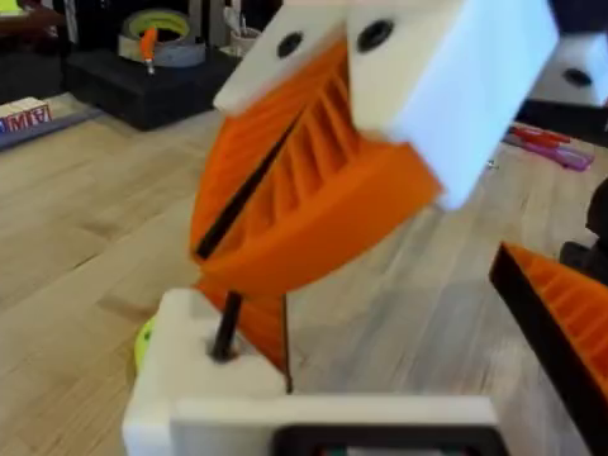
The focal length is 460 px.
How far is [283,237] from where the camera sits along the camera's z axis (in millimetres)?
119

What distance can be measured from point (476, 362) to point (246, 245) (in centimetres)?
31.6

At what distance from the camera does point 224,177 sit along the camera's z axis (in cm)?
16.0

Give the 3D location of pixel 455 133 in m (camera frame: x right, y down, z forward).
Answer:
(0.038, -0.023, 0.117)

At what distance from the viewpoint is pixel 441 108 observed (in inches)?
4.41

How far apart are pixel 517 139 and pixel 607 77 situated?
2.305 feet

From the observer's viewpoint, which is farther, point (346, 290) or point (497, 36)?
point (346, 290)

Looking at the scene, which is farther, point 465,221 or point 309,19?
point 465,221

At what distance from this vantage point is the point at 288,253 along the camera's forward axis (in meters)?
0.122

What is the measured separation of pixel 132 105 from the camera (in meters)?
0.601

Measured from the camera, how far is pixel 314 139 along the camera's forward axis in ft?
0.422

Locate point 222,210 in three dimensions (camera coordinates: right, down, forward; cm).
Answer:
(-2.7, -0.6, 14.9)

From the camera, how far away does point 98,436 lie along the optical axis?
0.278 metres

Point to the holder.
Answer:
[213, 373]

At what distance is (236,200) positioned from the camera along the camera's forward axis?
147 mm

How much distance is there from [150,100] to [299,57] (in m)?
0.491

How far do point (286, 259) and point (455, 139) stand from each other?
2.06 inches

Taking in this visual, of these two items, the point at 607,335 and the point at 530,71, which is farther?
the point at 530,71
